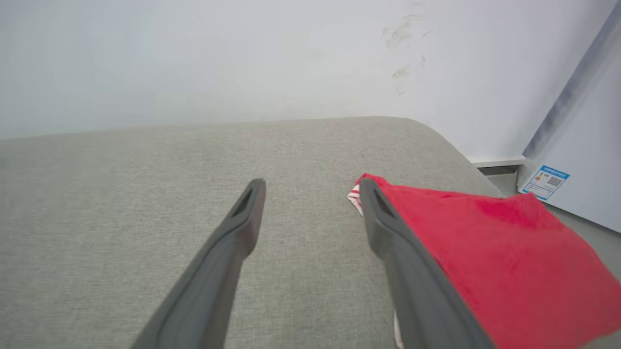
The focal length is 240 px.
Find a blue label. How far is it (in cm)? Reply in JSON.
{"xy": [546, 181], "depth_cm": 68.9}
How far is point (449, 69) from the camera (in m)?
0.580
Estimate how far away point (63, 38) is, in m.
0.456
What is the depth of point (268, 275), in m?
0.192
